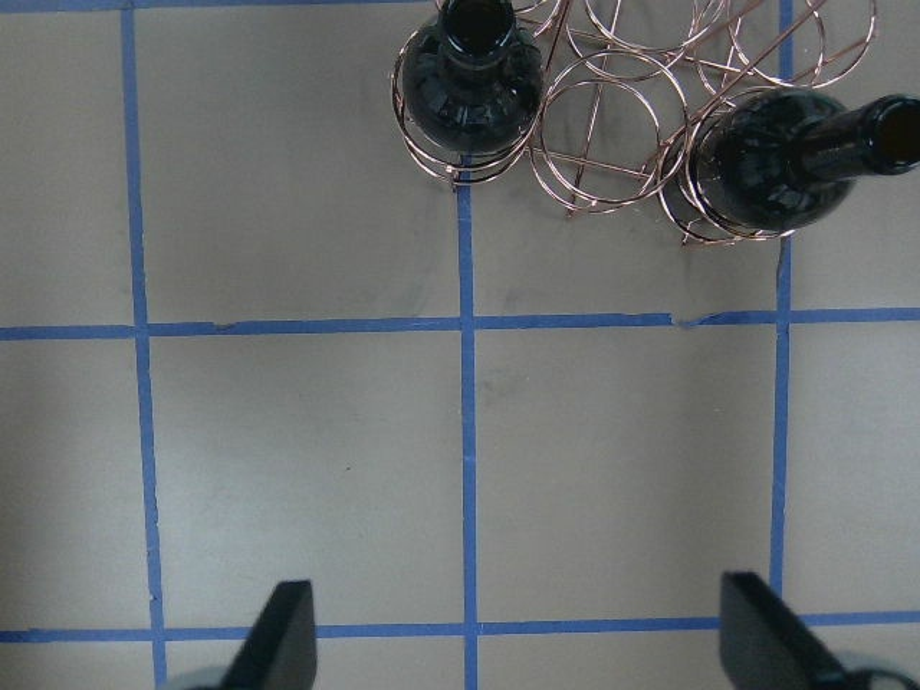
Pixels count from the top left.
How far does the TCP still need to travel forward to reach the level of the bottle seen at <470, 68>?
9.7 cm.

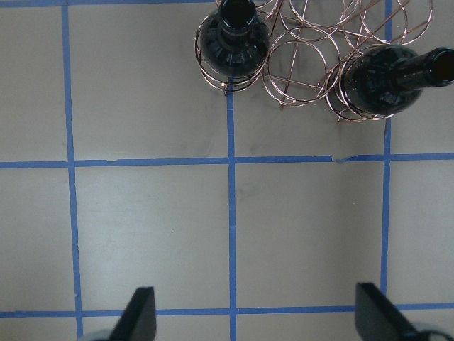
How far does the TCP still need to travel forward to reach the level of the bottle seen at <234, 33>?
9.9 cm.

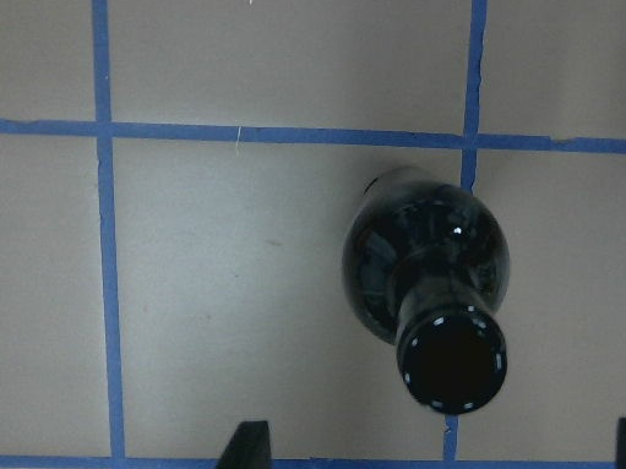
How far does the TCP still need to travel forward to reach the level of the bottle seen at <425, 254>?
5.2 cm.

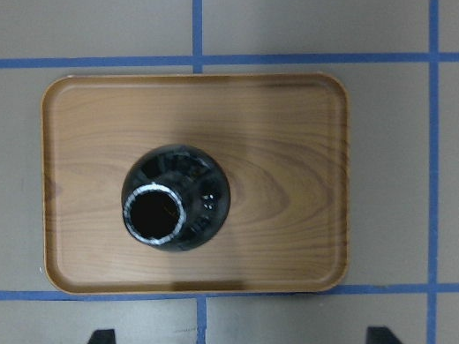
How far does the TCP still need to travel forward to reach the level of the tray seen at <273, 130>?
27.1 cm.

